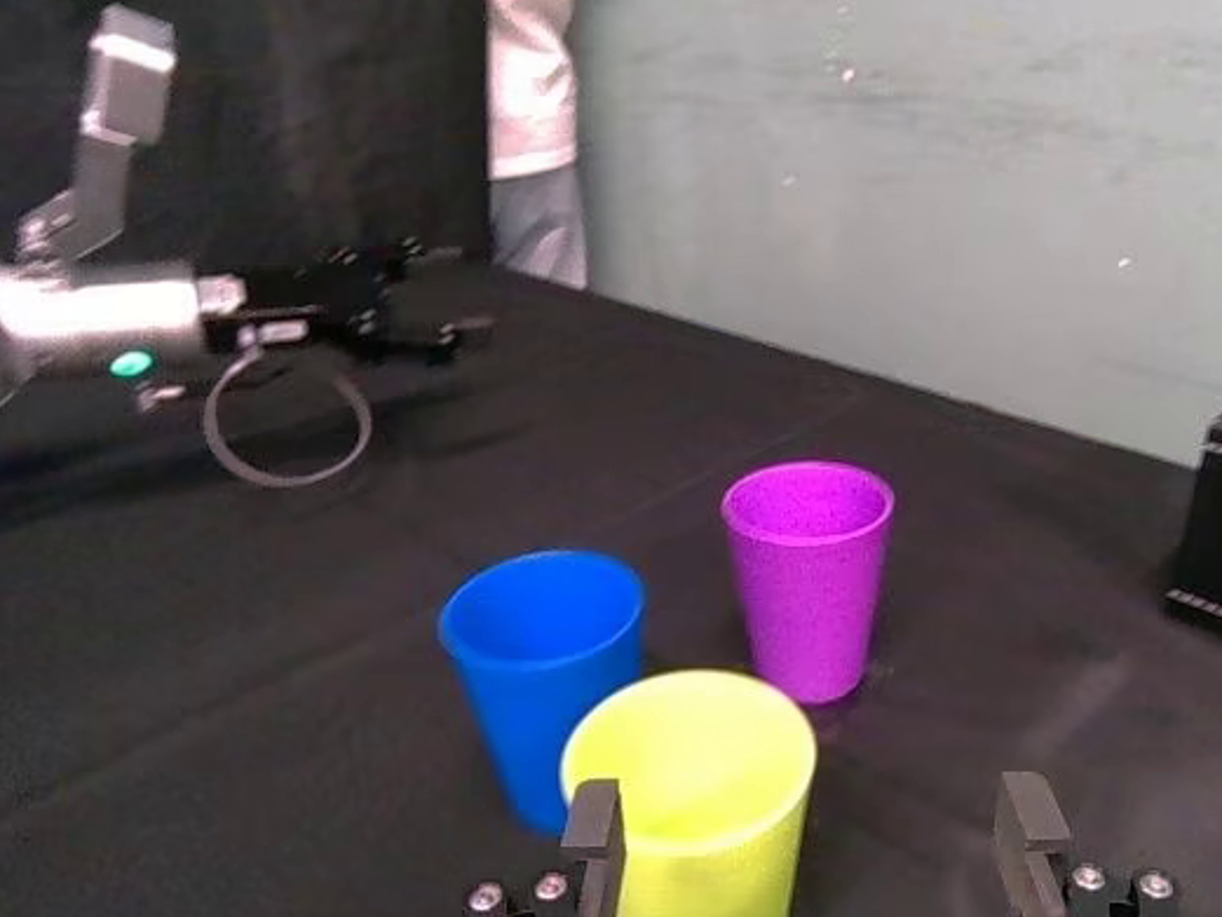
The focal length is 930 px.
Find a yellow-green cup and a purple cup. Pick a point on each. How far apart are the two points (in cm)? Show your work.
Yellow-green cup: at (709, 749), depth ≈ 26.7 cm
Purple cup: at (793, 510), depth ≈ 39.1 cm
Offset in the image plane ≈ 7.7 cm
Depth offset = 39.1 − 26.7 = 12.4 cm
Straight-line distance = √(offset in the image plane² + depth offset²) = √(7.7² + 12.4²) = 14.6 cm
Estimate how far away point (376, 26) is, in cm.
86.5
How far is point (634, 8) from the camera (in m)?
1.10
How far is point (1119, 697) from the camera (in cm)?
37.1
